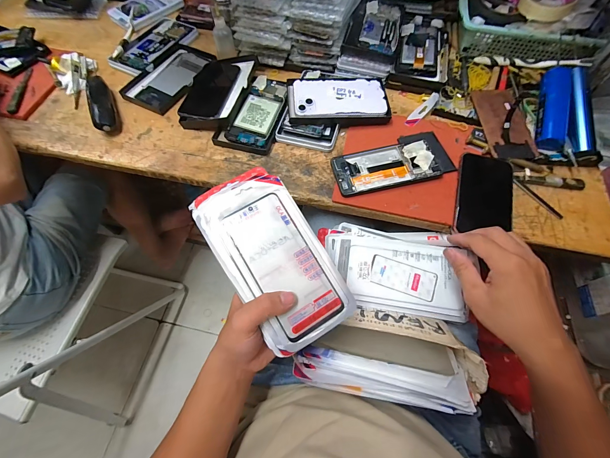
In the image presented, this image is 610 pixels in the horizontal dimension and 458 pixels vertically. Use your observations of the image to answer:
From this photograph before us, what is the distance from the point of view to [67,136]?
0.481 m

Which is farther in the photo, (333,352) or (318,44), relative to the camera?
(318,44)

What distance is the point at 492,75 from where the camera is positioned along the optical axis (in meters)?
0.529

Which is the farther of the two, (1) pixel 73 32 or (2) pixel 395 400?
(1) pixel 73 32

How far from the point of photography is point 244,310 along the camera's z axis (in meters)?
0.286

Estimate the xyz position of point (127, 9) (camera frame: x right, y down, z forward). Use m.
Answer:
(-0.394, -0.486, 0.611)

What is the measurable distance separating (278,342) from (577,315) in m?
0.537

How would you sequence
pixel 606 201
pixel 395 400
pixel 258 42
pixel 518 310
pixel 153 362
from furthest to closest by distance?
pixel 153 362 → pixel 258 42 → pixel 606 201 → pixel 395 400 → pixel 518 310

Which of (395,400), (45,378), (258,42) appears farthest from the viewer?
(45,378)

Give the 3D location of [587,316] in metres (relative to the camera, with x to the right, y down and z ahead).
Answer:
(0.460, 0.141, 0.480)

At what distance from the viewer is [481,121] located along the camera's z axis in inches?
18.76

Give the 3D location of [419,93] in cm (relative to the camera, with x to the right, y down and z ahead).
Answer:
(21.0, -24.9, 52.4)

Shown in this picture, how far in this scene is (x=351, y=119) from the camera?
1.583 ft

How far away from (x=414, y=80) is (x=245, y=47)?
0.321 meters

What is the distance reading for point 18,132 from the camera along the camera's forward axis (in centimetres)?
48.1

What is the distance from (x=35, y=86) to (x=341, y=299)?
0.669m

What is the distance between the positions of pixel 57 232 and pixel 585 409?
843 millimetres

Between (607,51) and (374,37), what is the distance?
34.9 centimetres

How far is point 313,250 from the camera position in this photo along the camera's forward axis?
32.5cm

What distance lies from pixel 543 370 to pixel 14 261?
31.15 inches

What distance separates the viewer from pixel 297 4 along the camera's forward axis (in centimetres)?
46.8

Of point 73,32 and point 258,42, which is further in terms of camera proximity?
point 73,32

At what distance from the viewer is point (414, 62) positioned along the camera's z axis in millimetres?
512
